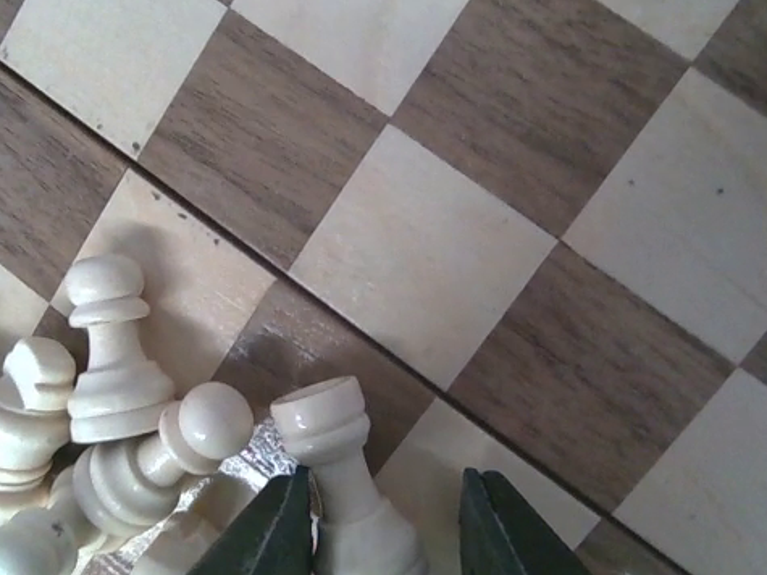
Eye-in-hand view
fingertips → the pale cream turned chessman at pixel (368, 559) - 0.9 centimetres
